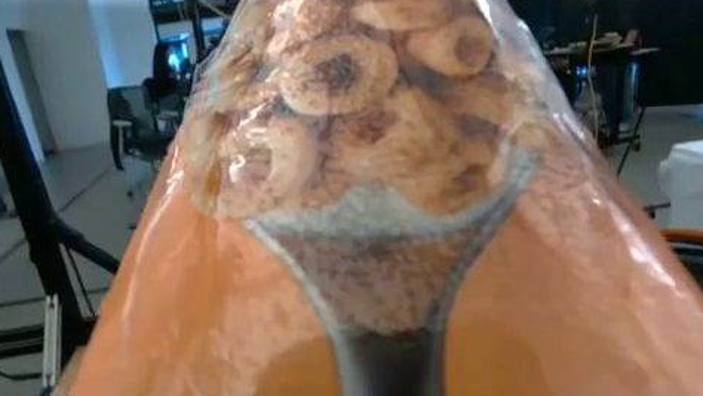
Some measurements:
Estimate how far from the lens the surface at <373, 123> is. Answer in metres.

0.08 meters

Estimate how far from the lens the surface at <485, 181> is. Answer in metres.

0.07 meters

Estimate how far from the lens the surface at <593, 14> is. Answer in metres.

4.79 meters

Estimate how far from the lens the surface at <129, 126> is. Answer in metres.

5.20 meters

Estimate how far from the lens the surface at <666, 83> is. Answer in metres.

5.01 meters

